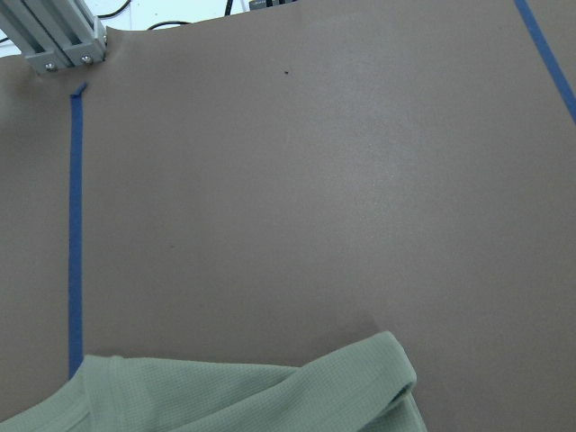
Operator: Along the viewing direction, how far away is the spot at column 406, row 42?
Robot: ~36.0 cm
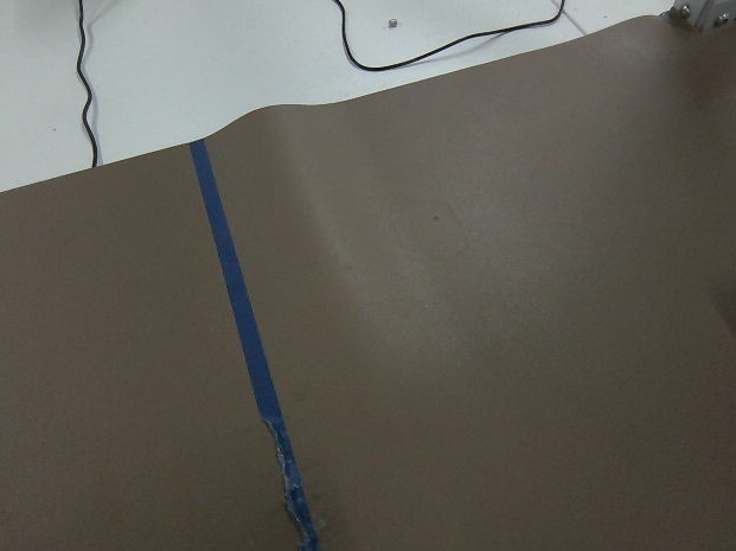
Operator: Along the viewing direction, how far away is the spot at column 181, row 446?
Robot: ~25.7 cm
